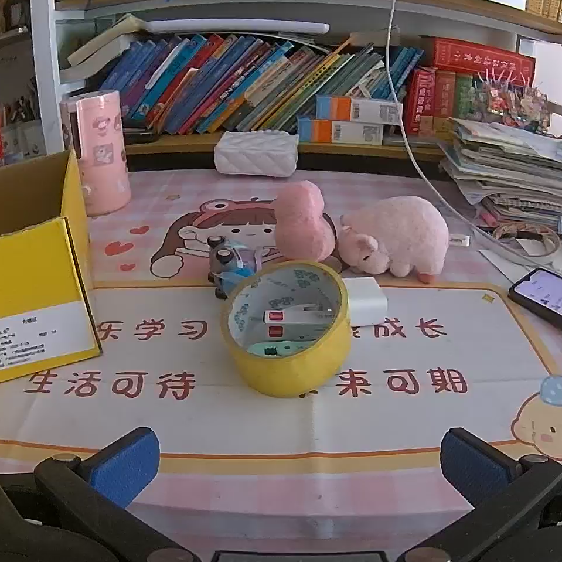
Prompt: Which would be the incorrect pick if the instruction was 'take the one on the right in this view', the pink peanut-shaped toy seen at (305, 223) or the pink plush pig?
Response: The pink peanut-shaped toy.

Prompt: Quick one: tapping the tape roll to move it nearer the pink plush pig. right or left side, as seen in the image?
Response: Left.

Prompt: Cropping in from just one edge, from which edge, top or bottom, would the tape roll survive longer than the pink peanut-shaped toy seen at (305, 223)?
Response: Top.

